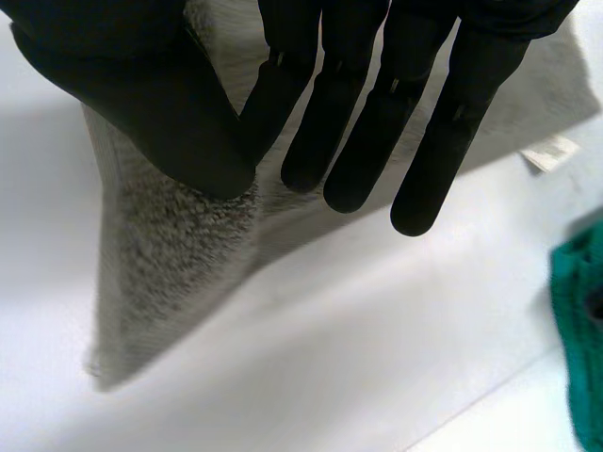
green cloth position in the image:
(579, 330)
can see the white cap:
no
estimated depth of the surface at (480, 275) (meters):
0.249
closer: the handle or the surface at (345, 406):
not visible
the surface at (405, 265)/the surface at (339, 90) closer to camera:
surface at (339, 90)
